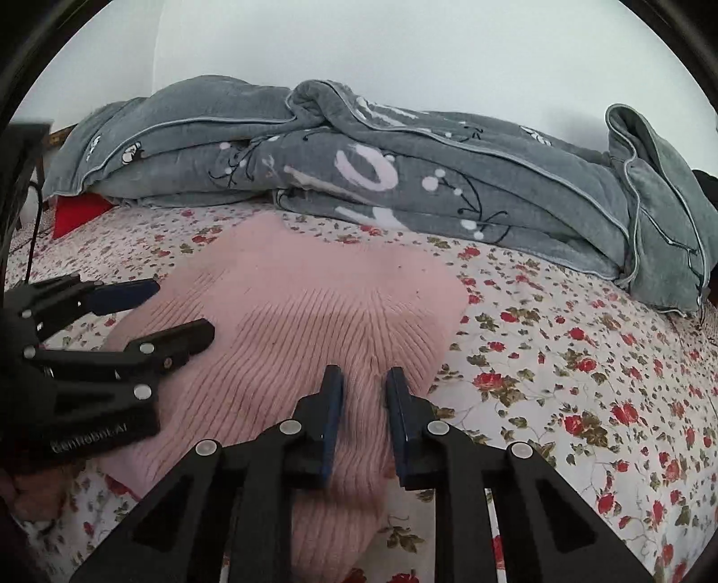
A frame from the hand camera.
### Compare the depth of pixel 451,186 and pixel 514,284; which is closer to the camera?
A) pixel 514,284
B) pixel 451,186
A

### Compare the depth of pixel 431,502 and pixel 442,81; which is closer to the camera?
A) pixel 442,81
B) pixel 431,502
B

### Compare the depth of pixel 301,118 and pixel 286,353; which is closer to the camera?
A) pixel 286,353
B) pixel 301,118
A

### Depth of pixel 221,377 from the viewer?
A) 225 millimeters
B) 113 millimeters
B

